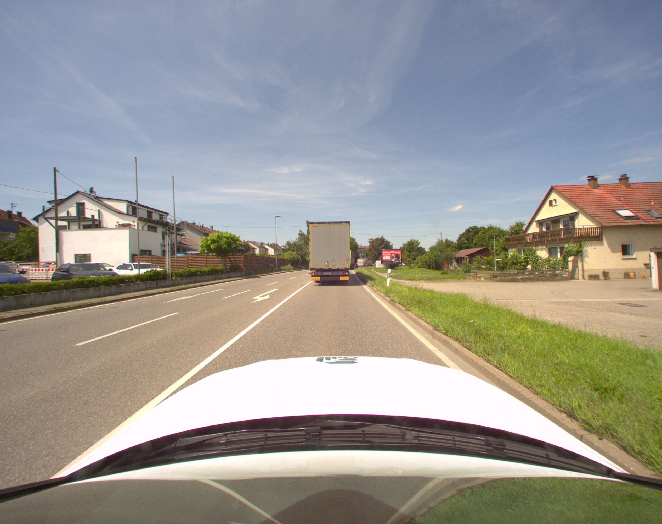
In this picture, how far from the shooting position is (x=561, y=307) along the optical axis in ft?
33.4

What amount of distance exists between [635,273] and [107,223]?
5343 cm

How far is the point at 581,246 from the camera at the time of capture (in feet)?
70.5

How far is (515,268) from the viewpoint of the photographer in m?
26.9

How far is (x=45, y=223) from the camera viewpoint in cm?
3024

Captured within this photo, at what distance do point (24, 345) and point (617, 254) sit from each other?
34.8m

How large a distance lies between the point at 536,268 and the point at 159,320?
30.7m

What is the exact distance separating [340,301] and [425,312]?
392 centimetres

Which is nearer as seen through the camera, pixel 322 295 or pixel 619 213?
pixel 322 295

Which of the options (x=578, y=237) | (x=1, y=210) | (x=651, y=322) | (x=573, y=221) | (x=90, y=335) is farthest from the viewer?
(x=1, y=210)

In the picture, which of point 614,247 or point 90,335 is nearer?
point 90,335

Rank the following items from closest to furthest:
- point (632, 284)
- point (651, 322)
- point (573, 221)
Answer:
point (651, 322) → point (632, 284) → point (573, 221)

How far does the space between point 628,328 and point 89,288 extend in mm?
18898

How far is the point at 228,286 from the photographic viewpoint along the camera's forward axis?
16.3 m

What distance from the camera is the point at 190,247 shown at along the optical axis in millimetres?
38397

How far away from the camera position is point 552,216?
87.2 ft

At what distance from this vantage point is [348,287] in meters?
14.9

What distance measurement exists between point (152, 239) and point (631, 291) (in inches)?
1607

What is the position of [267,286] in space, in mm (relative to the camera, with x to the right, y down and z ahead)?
(-4025, 1513, 16071)

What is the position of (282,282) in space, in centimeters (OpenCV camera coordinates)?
(-356, 150, 1869)

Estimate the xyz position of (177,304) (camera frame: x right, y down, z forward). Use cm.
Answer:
(-569, 156, 947)

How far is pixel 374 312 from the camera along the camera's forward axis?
24.3ft
